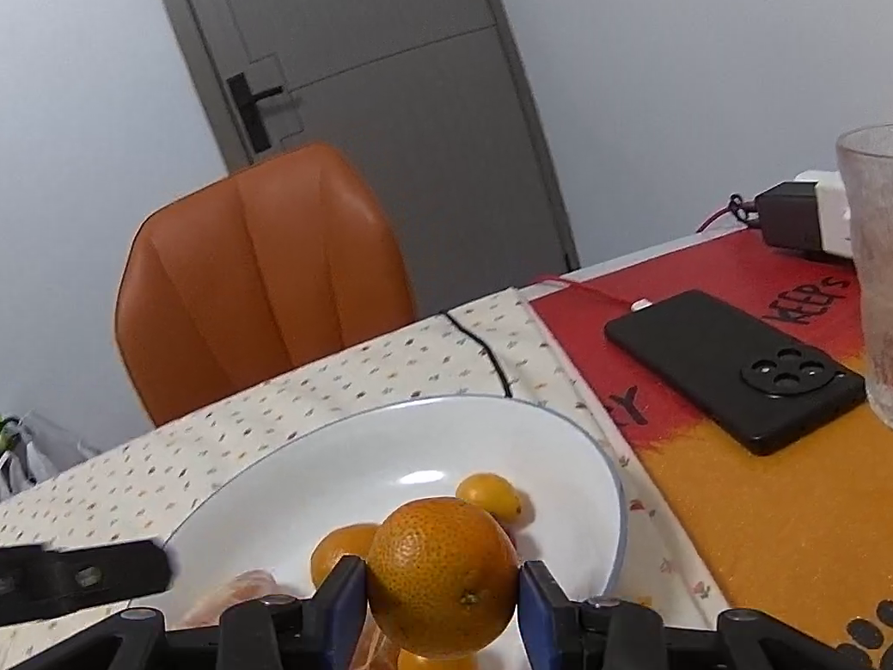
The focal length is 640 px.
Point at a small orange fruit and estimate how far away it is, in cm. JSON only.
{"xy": [444, 567], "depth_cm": 12.5}
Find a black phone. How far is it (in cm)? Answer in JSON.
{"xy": [760, 381], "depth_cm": 28.8}
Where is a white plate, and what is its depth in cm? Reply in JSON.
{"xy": [353, 470], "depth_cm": 31.6}
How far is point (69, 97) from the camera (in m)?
1.464
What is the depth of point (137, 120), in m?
1.550
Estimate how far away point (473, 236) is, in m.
1.889
